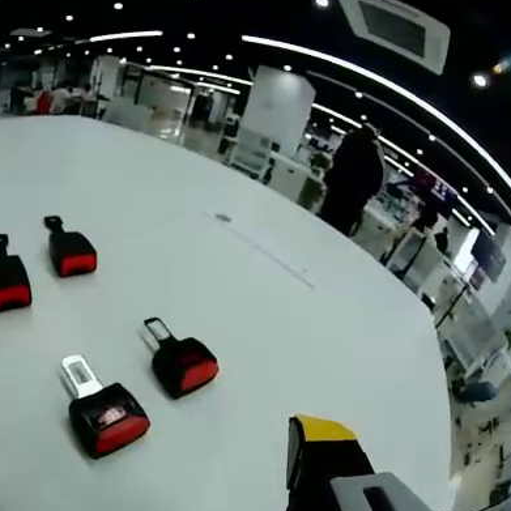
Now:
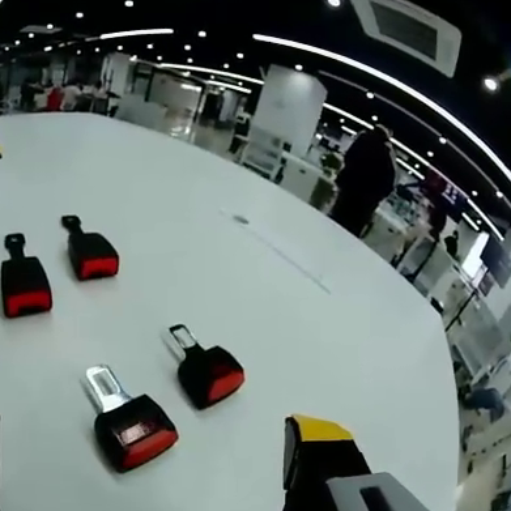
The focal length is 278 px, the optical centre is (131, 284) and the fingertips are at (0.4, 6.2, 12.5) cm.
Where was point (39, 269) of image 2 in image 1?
[20, 267]
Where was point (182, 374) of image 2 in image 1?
[156, 364]
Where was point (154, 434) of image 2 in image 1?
[125, 421]
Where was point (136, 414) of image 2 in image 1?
[108, 402]
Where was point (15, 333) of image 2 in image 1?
out of view
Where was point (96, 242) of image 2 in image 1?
[75, 240]
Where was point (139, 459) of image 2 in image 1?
[111, 445]
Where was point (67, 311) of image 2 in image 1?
[47, 306]
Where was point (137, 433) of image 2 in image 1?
[108, 420]
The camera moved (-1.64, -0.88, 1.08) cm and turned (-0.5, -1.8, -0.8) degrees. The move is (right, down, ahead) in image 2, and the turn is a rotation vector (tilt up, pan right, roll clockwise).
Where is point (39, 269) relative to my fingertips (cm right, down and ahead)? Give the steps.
Match in image 1: (20, 267)
Lens distortion: small
Without the rotation = (20, 267) rotated by (0.5, 1.8, 0.8) degrees = (30, 263)
Parallax in x = 30 - 39 = -9 px, too small to triangulate
Depth by eye ≈ 28.9 cm
Right of the camera ≈ -9.9 cm
Down from the camera ≈ -1.5 cm
From the fingertips = (right, down, depth) - fingertips = (-9.9, -1.5, 28.9) - (0.4, 6.2, 12.5) = (-10.3, -7.7, 16.4) cm
Between the fingers? no
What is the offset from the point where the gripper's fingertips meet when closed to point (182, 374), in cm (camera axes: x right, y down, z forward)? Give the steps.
Match in image 1: (156, 364)
Lens distortion: too large to triangulate
Depth by eye ≈ 24.0 cm
Right of the camera ≈ 4.6 cm
Down from the camera ≈ 8.2 cm
From the fingertips = (right, down, depth) - fingertips = (4.6, 8.2, 24.0) - (0.4, 6.2, 12.5) = (4.2, 2.0, 11.5) cm
Between the fingers? no
